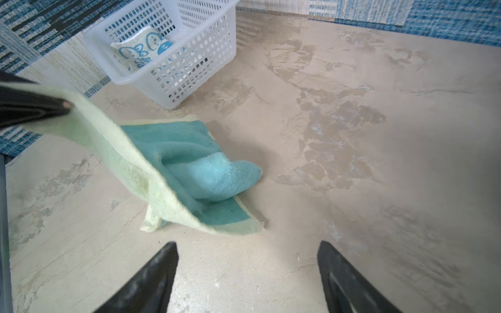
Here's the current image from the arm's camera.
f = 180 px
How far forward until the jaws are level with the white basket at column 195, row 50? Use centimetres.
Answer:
About 29.3 cm.
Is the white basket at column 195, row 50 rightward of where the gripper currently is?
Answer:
No.
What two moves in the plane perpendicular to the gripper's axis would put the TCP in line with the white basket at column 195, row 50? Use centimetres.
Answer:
8.7 cm to the left / 10.0 cm up.
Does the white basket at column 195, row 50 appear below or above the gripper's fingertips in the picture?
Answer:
Above.
